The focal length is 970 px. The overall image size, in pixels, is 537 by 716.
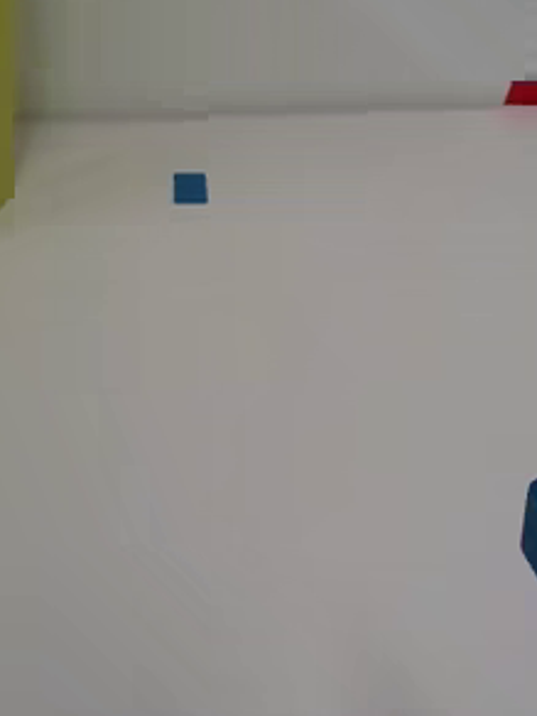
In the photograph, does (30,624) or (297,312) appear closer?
(30,624)

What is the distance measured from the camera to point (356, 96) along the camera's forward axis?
0.651 meters

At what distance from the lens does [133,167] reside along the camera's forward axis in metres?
0.571

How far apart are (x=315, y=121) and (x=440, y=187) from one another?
117 millimetres

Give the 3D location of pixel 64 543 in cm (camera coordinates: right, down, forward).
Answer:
(-6.9, 6.2, 33.1)

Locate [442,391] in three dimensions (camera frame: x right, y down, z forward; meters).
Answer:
(0.070, 0.012, 0.410)

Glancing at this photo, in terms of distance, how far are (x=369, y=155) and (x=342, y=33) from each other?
9.0 centimetres

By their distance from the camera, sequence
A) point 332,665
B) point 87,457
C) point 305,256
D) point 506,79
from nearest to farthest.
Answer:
point 332,665, point 87,457, point 305,256, point 506,79

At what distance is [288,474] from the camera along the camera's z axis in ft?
1.197

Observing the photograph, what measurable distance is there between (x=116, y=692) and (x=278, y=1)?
45.3 centimetres

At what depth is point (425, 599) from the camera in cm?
32.3

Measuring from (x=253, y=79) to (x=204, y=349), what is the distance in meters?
0.275

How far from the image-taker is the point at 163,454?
14.53 inches

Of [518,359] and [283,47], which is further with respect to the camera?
[283,47]

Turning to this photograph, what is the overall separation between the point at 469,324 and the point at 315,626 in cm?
18.8

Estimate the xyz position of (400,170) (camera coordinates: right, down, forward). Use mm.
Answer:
(79, -114, 585)

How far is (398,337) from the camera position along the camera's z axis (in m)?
0.440

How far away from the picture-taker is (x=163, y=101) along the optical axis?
63.0cm

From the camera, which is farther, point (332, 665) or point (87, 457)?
point (87, 457)

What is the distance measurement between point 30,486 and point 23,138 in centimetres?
32.2

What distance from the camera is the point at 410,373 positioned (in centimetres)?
41.8

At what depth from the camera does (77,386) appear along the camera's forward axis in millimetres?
399

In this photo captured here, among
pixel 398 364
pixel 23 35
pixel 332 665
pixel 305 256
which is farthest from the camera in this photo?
pixel 23 35
